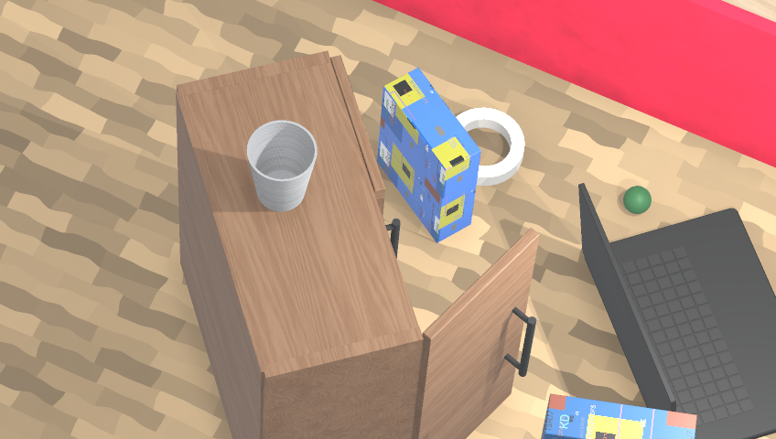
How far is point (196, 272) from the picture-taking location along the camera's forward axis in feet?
14.245

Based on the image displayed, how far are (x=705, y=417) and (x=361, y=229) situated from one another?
66.3cm

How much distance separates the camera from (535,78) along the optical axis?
467.3 centimetres

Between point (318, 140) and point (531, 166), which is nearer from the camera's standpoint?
point (318, 140)

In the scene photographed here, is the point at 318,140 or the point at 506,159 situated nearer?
the point at 318,140

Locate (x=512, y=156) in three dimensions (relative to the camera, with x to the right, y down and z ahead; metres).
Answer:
(0.176, -0.088, 4.581)

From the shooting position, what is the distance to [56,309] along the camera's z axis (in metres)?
4.463

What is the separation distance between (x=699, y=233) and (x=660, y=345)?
186 mm

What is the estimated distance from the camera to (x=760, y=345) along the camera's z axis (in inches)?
176.01

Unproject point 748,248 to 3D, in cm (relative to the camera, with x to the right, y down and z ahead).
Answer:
(50.2, 4.0, 454.2)

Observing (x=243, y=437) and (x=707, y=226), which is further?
(x=707, y=226)

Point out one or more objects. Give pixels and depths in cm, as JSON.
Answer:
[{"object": "laptop", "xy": [692, 318], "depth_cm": 448.4}]

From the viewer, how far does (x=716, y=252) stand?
4.536 metres

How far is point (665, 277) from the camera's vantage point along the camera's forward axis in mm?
4513

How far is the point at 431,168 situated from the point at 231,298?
18.64 inches

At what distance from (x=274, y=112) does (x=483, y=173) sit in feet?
1.821

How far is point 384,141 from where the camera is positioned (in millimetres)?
4521

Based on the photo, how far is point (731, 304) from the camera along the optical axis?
4499 millimetres
